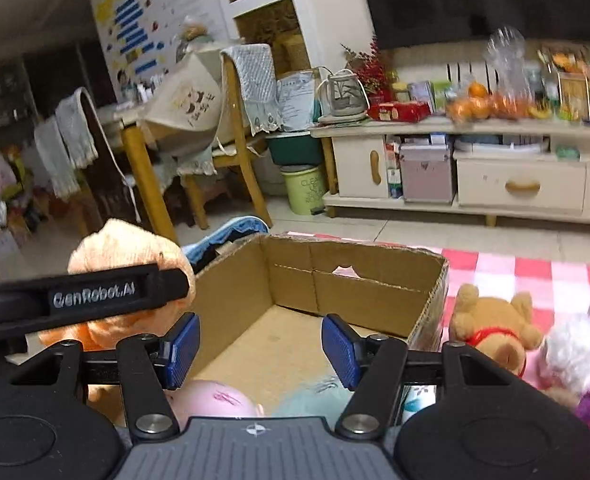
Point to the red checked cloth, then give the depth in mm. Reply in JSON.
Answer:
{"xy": [531, 276], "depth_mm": 351}

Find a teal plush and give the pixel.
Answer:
[313,398]

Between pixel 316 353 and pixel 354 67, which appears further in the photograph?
pixel 354 67

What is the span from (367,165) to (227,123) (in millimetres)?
635

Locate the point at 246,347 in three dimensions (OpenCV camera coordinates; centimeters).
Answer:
(-4.9, 11.2, 35.6)

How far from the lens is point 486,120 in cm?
107.4

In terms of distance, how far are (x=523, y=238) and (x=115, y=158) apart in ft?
5.864

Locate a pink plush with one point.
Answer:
(217,398)

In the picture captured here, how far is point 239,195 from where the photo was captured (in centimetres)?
212.1

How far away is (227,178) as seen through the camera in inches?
83.88

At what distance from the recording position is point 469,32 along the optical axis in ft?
3.632

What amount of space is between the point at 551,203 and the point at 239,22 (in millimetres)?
1736

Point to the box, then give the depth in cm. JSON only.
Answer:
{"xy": [355, 295], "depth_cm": 33.5}

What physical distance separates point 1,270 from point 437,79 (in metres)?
3.278

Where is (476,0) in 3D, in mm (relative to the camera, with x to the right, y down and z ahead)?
(741, -919, 1017)

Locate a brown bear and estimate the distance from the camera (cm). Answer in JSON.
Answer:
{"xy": [493, 324], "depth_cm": 23.8}

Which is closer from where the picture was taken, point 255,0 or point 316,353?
point 316,353

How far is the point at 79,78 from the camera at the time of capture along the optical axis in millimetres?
3335

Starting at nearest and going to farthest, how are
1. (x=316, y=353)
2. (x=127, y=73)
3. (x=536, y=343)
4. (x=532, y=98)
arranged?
(x=536, y=343) → (x=316, y=353) → (x=532, y=98) → (x=127, y=73)

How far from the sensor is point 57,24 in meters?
2.799

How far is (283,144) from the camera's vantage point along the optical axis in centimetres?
163.2

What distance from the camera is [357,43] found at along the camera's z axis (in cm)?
142.6

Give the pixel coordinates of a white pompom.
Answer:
(569, 352)
